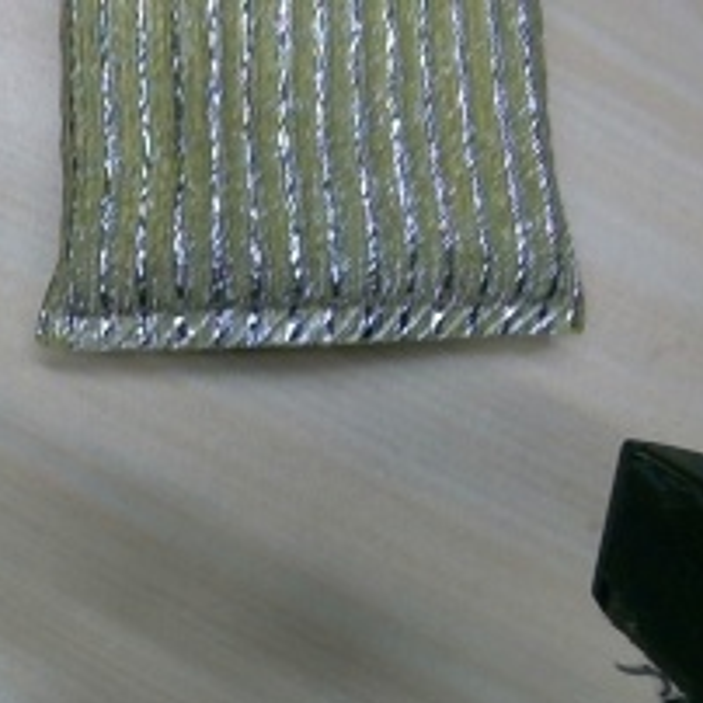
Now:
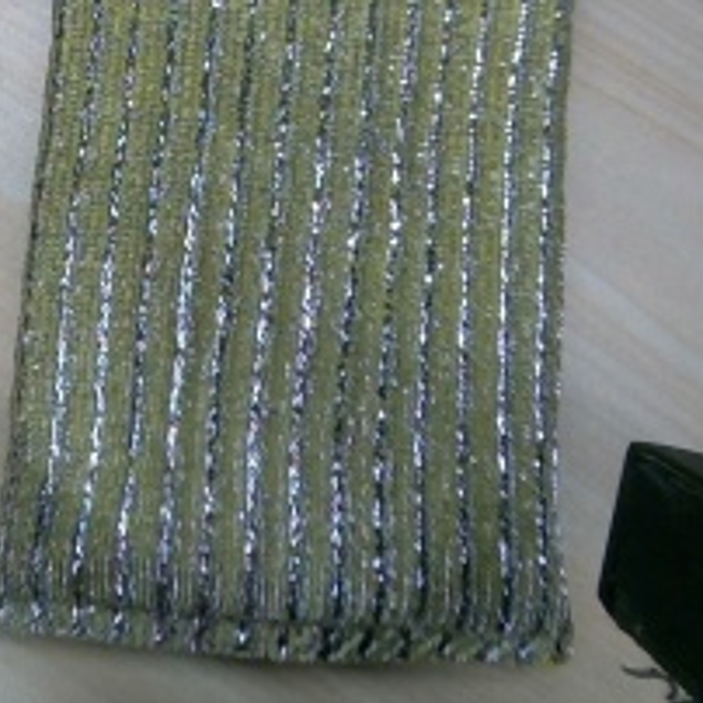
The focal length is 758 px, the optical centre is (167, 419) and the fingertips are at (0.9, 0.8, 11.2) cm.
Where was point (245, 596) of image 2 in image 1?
[293, 274]
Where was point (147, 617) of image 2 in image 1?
[206, 317]
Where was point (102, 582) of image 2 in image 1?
[164, 279]
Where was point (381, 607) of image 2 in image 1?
[414, 276]
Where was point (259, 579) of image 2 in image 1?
[304, 260]
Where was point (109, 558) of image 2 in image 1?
[169, 253]
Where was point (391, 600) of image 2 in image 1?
[423, 267]
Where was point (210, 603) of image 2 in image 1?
[264, 285]
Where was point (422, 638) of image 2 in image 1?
[453, 307]
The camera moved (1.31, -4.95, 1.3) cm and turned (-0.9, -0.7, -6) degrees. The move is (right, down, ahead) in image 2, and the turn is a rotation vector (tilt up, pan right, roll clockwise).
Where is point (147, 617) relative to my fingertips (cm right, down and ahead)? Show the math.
In image 1: (206, 317)
Lens distortion: small
With the camera's turn undone = (206, 317) rotated by (0.9, 0.7, 6) degrees = (226, 310)
Shift in y = 310 − 617 = -307 px
Pixels from centre = 310 − 419 = -109 px
Depth = (focal length × move down − pixels from centre × move ahead) / shift = (758 × (-4.95) − (-109) × 1.3) / (-307) = (-3752.1 − (-141.7)) / (-307) = -3610.4 / (-307) = 11.8 cm
Right of the camera = (x − centre x) × depth / focal length = (147 − 167) × 11.8 / 758 = -0.3 cm
Down from the camera = (y − centre y) × depth / focal length = (617 − 419) × 11.8 / 758 = 3.1 cm
From the fingertips = (right, down, depth) − fingertips = (-0.3, 3.1, 11.8) − (0.9, 0.8, 11.2) = (-1.2, 2.3, 0.6) cm
Would closing now pinch that exact spot? no
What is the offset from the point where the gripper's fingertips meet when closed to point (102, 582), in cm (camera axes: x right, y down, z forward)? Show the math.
In image 1: (164, 279)
Lens distortion: small
With the camera's turn undone = (164, 279) rotated by (0.9, 0.7, 6) degrees = (189, 268)
Shift in y = 268 − 582 = -314 px
Pixels from centre = 268 − 419 = -151 px
Depth = (focal length × move down − pixels from centre × move ahead) / shift = (758 × (-4.95) − (-151) × 1.3) / (-314) = (-3752.1 − (-196.3)) / (-314) = -3555.8 / (-314) = 11.3 cm
Right of the camera = (x − centre x) × depth / focal length = (102 − 167) × 11.3 / 758 = -1.0 cm
Down from the camera = (y − centre y) × depth / focal length = (582 − 419) × 11.3 / 758 = 2.4 cm
From the fingertips = (right, down, depth) − fingertips = (-1.0, 2.4, 11.3) − (0.9, 0.8, 11.2) = (-1.9, 1.6, 0.1) cm
Would closing now pinch that exact spot? maybe
